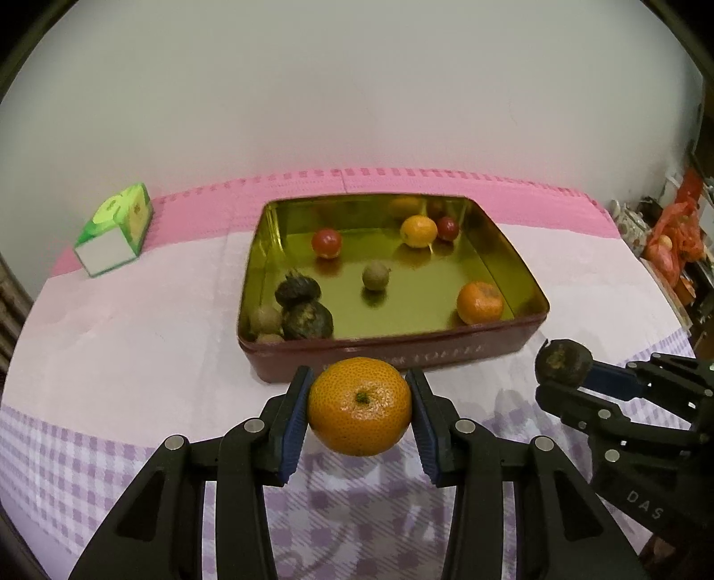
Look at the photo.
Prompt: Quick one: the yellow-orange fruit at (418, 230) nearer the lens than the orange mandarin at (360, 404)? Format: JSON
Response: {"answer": false}

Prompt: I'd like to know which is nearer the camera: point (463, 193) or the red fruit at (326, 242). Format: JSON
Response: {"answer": "red fruit at (326, 242)"}

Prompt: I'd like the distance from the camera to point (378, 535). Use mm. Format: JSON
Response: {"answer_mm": 123}

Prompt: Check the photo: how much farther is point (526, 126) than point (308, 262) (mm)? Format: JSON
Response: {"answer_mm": 103}

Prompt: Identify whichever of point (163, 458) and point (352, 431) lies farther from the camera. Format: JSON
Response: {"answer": "point (352, 431)"}

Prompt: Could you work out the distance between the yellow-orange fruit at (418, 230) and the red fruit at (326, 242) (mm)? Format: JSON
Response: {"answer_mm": 96}

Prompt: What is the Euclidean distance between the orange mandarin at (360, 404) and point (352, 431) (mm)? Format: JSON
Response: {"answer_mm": 10}

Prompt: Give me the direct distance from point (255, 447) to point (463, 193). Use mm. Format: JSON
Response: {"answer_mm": 438}

